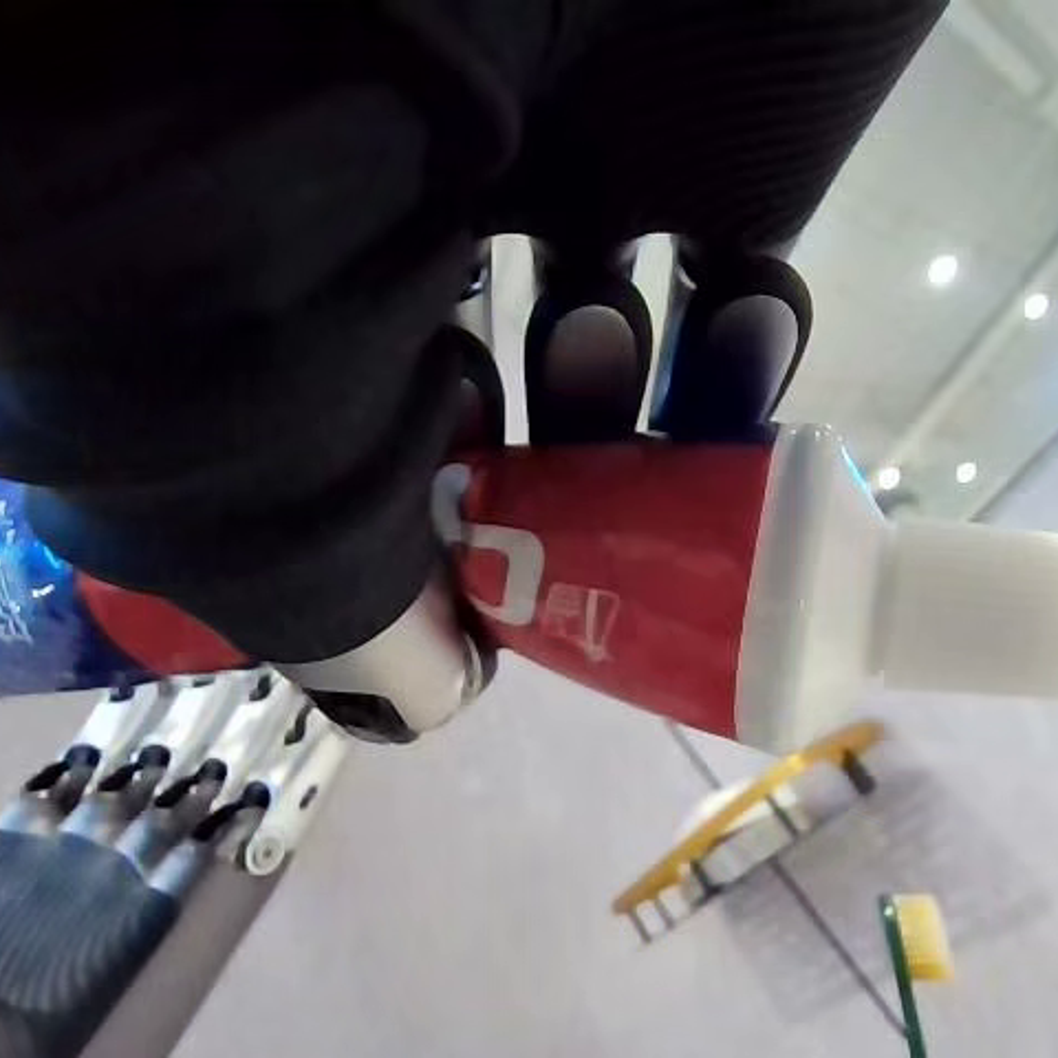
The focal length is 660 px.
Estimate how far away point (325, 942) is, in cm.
86.6
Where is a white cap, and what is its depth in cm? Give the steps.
Position in the image: (986, 611)
Edge pixels: (996, 692), (1010, 532)
Size in the image = sqrt((1010 - 996)**2 + (692 - 532)**2) = 161 px
Physical size ~ 2.0 cm
Distance from the camera = focal length * physical size / size in the image = 660 * 2.0 / 161 = 8.2 cm
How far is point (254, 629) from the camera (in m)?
0.08
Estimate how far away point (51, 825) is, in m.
0.20
